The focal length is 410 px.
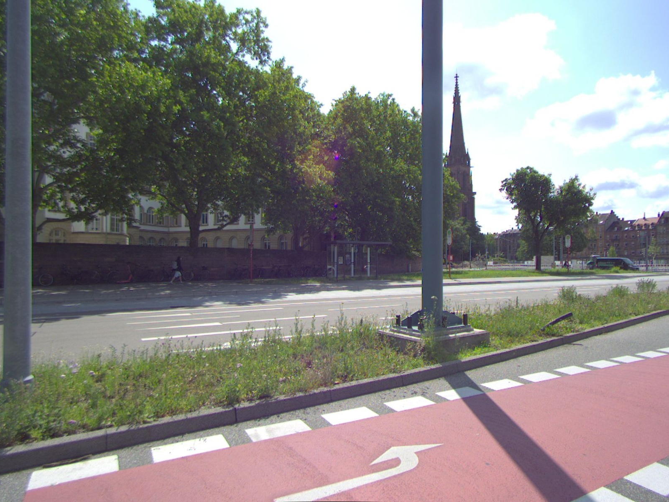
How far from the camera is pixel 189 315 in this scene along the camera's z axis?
11.4m

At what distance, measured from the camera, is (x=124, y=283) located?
846 inches

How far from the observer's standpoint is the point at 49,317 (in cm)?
1165

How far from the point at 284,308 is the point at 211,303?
3.68 meters

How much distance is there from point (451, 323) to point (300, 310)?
6630 millimetres

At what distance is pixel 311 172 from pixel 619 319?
2097 centimetres

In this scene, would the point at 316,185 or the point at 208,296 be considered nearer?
the point at 208,296

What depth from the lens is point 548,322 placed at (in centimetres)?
816

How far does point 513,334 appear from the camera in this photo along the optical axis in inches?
269

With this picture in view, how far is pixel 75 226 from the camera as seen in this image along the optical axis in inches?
1927

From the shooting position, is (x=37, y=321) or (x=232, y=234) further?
(x=232, y=234)

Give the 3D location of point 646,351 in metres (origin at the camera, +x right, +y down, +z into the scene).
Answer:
(4.90, 1.52, 6.46)

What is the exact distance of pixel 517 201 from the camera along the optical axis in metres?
44.3

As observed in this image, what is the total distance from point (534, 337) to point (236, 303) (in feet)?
35.6

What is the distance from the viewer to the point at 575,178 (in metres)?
42.8

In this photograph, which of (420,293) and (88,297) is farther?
(88,297)

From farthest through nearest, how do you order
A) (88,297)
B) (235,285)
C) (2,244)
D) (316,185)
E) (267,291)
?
(316,185), (235,285), (267,291), (88,297), (2,244)

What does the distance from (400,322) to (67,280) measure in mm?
22196

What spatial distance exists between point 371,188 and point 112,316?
89.5ft

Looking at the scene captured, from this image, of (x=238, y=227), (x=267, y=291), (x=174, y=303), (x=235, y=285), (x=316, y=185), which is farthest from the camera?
(x=238, y=227)

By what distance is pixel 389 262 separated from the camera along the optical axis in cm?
5157

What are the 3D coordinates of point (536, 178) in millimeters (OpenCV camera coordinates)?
(21308, -7396, 43485)

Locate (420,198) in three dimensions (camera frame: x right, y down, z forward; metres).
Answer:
(1.33, -0.78, 6.40)
